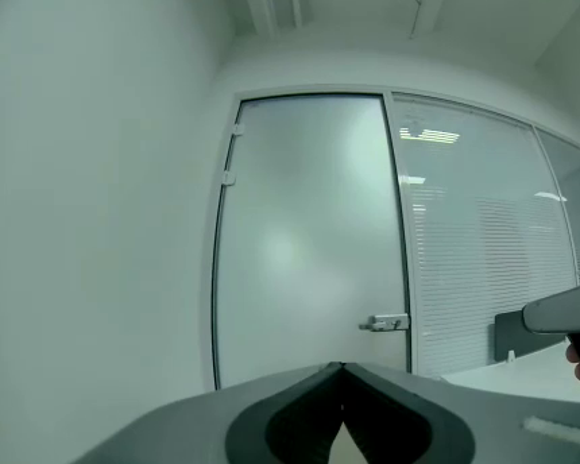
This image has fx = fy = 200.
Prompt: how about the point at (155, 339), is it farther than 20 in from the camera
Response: Yes

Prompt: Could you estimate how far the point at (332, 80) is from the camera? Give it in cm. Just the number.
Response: 114.2

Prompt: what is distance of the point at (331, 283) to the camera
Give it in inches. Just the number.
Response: 30.9

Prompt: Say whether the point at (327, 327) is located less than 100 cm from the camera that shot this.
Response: Yes

